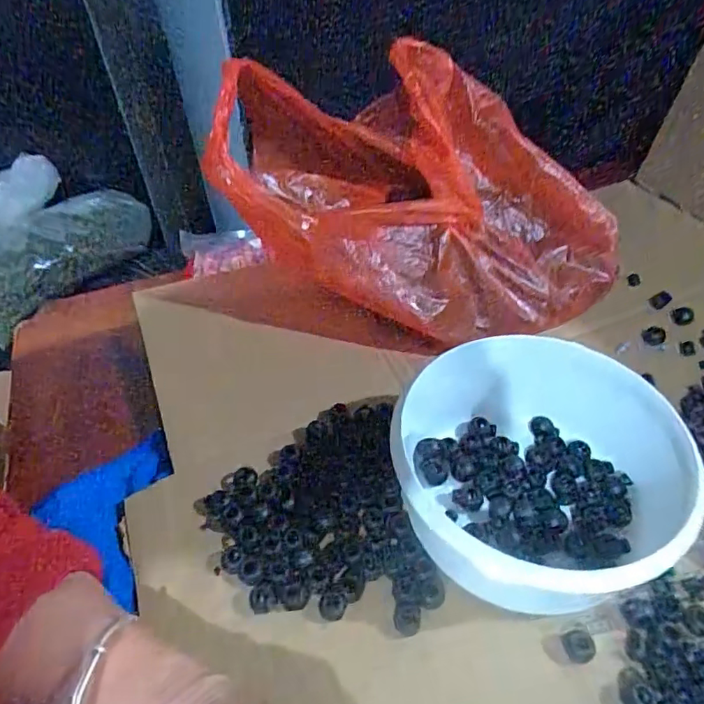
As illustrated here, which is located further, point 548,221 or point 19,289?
point 19,289

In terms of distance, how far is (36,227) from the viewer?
83.5 cm

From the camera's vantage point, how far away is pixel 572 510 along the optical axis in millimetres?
344

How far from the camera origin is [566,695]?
0.923 feet

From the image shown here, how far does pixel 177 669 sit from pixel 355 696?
92 millimetres

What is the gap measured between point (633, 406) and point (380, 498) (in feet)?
0.552

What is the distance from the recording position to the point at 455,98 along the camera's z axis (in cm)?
44.8

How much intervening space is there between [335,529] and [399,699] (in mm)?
95

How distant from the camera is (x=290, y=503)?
348 millimetres

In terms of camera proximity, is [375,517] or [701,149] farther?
[701,149]

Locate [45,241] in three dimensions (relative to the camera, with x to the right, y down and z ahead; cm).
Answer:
(-47.0, -16.9, 83.6)

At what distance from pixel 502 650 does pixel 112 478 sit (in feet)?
0.894

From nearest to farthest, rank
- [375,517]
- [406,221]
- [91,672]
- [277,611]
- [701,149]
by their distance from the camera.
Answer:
[91,672] < [277,611] < [375,517] < [406,221] < [701,149]

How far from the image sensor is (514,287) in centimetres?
44.7

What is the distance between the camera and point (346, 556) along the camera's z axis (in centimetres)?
32.6

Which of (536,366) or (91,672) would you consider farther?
(536,366)

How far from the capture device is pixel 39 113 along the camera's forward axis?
1.738 ft

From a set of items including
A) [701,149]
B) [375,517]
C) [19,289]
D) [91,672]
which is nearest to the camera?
[91,672]

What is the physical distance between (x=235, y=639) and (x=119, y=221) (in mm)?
701

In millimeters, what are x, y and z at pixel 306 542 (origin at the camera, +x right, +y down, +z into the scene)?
(-28, 116, 332)

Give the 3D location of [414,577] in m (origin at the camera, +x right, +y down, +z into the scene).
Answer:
(0.036, 0.132, 0.318)

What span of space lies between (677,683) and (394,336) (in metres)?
0.283

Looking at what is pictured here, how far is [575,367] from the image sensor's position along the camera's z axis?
0.357 m
